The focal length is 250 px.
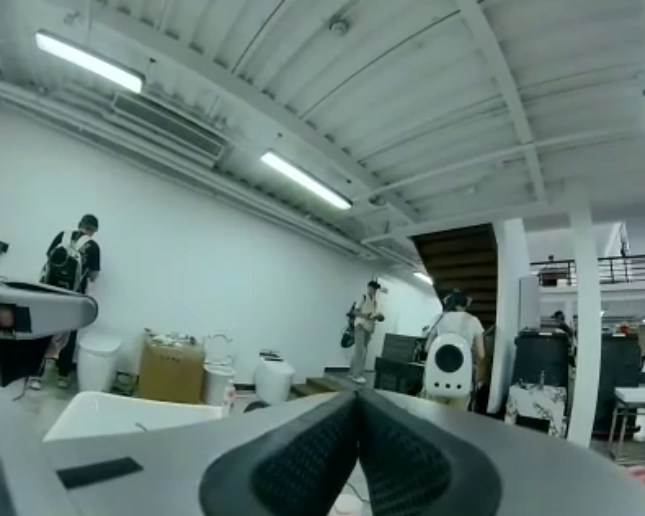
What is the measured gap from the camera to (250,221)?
3.62 meters

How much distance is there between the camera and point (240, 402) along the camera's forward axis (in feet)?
9.48

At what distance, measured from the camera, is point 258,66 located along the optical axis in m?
1.70

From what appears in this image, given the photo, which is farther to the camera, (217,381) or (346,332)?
(346,332)

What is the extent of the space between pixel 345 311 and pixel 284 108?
351.7 centimetres

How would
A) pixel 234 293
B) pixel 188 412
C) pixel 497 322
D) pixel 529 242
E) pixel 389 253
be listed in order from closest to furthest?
pixel 188 412 < pixel 497 322 < pixel 234 293 < pixel 389 253 < pixel 529 242

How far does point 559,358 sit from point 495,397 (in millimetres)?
786

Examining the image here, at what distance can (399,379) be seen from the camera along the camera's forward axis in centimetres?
265.8

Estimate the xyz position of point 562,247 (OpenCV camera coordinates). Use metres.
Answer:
(6.299, -0.340, 4.743)

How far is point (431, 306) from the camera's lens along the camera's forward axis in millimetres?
5739

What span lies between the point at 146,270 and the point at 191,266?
0.56 metres

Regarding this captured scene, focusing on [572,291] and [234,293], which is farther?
[572,291]

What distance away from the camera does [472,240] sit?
10.478 feet

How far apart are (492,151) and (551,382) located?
92.44 inches

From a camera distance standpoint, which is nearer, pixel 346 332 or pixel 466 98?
pixel 466 98

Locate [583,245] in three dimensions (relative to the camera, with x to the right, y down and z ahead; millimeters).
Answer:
(2463, -142, 1586)

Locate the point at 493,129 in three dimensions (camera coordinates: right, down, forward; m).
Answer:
(1.429, -1.130, 1.679)

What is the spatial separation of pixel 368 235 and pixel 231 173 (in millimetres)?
2439

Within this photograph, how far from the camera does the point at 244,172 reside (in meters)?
3.31

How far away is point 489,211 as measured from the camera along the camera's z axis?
249.7cm

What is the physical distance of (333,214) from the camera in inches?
157.76

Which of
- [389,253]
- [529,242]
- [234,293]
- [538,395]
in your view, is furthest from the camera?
[529,242]

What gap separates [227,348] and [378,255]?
9.624ft
